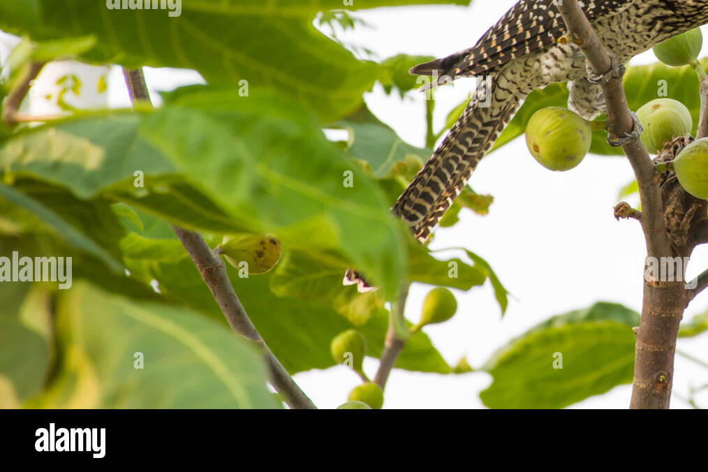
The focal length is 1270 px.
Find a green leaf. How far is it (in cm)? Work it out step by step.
Location: (163, 353)
Edges: (59, 344), (266, 377)
Size in the image = √((266 − 59)² + (377 − 344)²) = 210 px
Real size ≈ 11.8 cm
Depth = focal length × real size / size in the image = 1270 × 11.8 / 210 = 71.4 cm
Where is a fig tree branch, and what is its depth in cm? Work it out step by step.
Location: (221, 281)
Edges: (123, 70), (290, 406)
Size in the image = √((290 − 123)² + (406 − 70)²) = 375 px
Real size ≈ 32.4 cm
Depth = focal length × real size / size in the image = 1270 × 32.4 / 375 = 109.7 cm
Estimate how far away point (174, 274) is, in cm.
145.7
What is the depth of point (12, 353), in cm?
73.2
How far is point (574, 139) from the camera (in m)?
1.245
